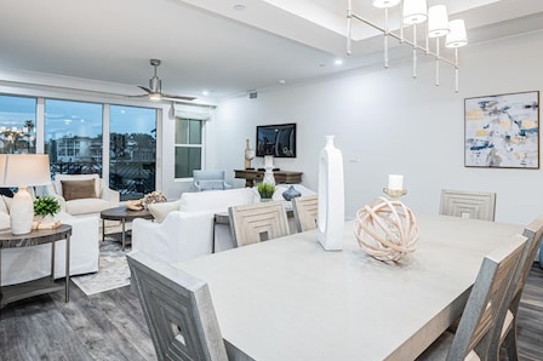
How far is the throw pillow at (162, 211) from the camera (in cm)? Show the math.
Endpoints: (147, 208), (180, 204)
Real span ≈ 34.4 cm
Apparent span = √((180 - 147)² + (208 - 204)²) = 33 px
Focal length ≈ 350 px
Distance = focal length × real span / apparent span = 350 × 34.4 / 33 = 364.8 cm
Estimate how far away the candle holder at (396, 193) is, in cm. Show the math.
Endpoints: (383, 191), (407, 193)
Real span ≈ 11.8 cm
Apparent span = √((407 - 383)² + (193 - 191)²) = 24 px
Distance = focal length × real span / apparent span = 350 × 11.8 / 24 = 172.1 cm
